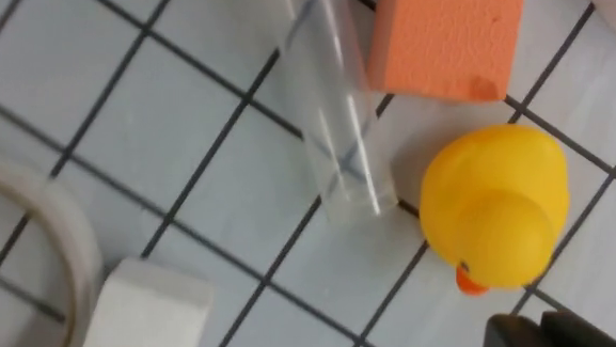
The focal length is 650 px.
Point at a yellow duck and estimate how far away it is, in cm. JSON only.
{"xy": [494, 203], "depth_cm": 18.1}
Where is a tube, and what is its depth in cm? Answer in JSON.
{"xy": [332, 95], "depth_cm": 22.1}
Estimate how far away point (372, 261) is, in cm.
22.4
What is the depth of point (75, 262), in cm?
20.3
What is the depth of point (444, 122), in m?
0.22
